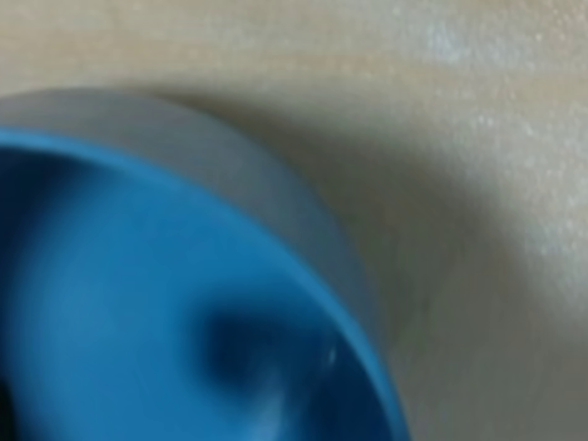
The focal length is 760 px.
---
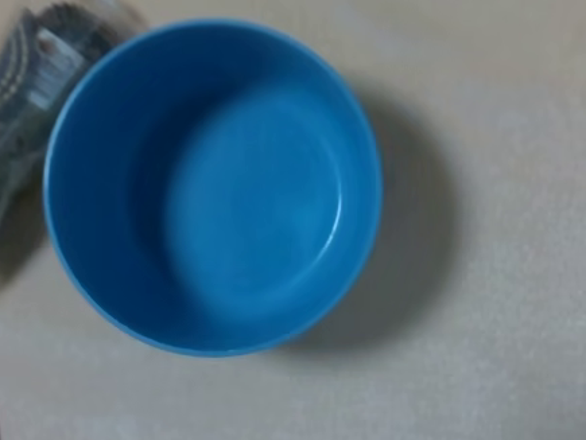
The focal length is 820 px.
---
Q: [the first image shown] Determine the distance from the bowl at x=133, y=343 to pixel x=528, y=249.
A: 8.7 centimetres.
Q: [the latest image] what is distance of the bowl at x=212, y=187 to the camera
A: 33.0 centimetres.
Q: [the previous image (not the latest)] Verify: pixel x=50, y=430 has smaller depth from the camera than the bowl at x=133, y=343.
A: Yes.
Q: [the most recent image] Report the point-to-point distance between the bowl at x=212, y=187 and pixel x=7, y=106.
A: 8.2 centimetres.
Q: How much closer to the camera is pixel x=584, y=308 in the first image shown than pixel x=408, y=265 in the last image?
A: 16.4 centimetres.
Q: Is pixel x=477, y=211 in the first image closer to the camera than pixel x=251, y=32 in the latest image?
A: Yes.
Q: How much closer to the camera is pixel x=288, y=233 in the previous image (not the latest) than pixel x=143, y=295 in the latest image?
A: 20.8 centimetres.
